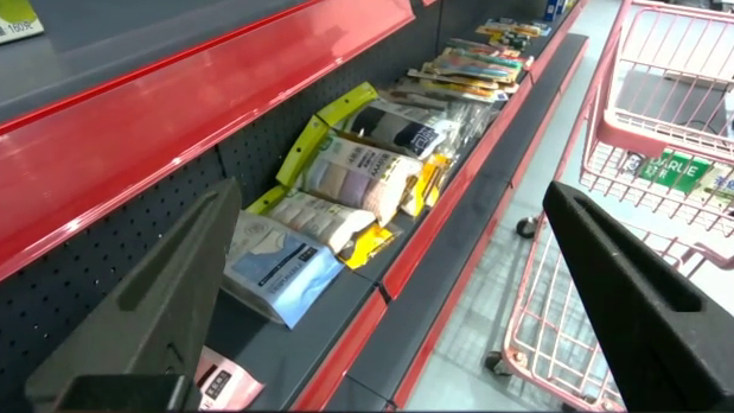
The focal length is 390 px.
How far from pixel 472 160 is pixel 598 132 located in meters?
0.303

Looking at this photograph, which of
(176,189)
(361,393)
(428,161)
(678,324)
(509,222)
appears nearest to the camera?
(678,324)

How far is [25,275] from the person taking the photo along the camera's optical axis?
1.448 feet

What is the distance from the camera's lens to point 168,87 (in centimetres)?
15.7

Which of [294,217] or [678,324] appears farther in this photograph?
[294,217]

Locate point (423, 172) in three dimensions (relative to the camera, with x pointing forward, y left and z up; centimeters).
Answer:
(68.4, -9.9, 5.9)

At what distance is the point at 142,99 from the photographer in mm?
150

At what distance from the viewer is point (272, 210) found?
0.662 m

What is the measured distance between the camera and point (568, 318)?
3.613ft

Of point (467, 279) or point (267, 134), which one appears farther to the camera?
point (467, 279)

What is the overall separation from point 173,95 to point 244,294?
1.371ft

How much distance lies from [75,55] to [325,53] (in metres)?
0.122

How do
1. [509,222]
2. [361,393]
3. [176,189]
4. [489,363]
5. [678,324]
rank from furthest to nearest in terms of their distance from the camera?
1. [509,222]
2. [489,363]
3. [361,393]
4. [176,189]
5. [678,324]

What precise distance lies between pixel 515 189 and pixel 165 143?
4.564 feet

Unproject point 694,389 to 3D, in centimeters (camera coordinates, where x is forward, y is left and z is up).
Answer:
(7.0, -5.9, -3.3)

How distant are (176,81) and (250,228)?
47.3 cm

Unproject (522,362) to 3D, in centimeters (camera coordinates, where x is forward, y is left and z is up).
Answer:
(91.9, -36.9, -37.0)

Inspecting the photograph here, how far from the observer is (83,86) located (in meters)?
0.136

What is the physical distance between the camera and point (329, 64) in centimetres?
23.2

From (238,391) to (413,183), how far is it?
41.0 cm

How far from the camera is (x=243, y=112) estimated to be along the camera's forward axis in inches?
7.34

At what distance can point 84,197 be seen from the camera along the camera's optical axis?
13.7 cm

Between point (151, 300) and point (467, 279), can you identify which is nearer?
point (151, 300)
